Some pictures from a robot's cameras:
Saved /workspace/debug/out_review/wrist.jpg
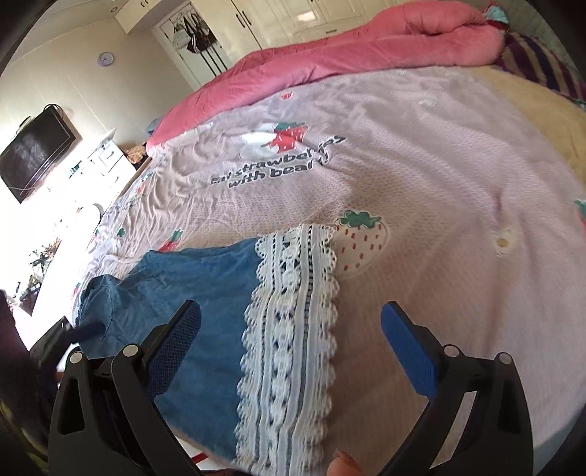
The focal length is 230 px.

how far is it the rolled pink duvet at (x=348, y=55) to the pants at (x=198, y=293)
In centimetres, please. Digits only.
67.8
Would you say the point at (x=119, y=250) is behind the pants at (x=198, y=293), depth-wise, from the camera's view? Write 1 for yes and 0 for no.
1
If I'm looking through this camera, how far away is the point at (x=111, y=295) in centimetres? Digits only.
28.6
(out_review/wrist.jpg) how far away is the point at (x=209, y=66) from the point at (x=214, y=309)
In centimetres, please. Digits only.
368.4
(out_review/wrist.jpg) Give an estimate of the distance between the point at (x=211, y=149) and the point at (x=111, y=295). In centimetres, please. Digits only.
40.8
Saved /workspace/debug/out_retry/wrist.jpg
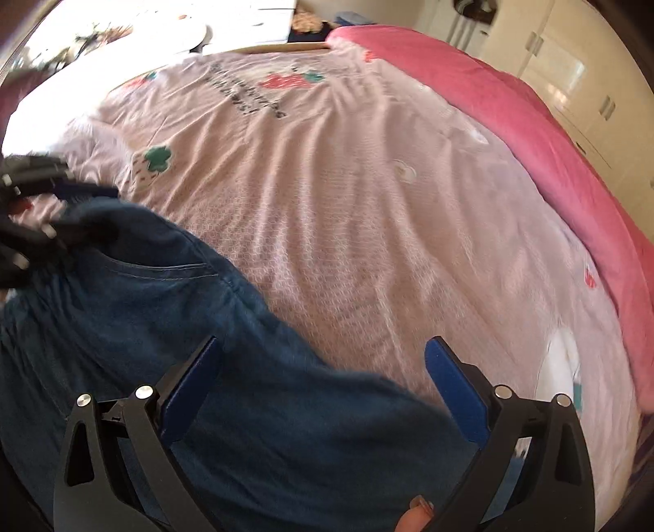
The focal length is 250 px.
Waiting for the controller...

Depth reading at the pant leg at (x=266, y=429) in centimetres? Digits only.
10.5
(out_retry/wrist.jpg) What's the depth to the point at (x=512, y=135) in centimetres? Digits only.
30.4
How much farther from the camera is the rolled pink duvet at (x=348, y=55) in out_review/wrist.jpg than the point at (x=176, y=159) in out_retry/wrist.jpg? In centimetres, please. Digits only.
26.6
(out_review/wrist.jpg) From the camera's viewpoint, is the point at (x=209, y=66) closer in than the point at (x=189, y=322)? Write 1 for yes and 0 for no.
0
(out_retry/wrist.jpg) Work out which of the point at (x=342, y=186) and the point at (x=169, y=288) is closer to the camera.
point at (x=169, y=288)
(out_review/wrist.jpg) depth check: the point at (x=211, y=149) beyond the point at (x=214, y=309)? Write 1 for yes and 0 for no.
1
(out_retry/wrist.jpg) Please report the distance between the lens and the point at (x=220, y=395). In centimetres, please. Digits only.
10.7
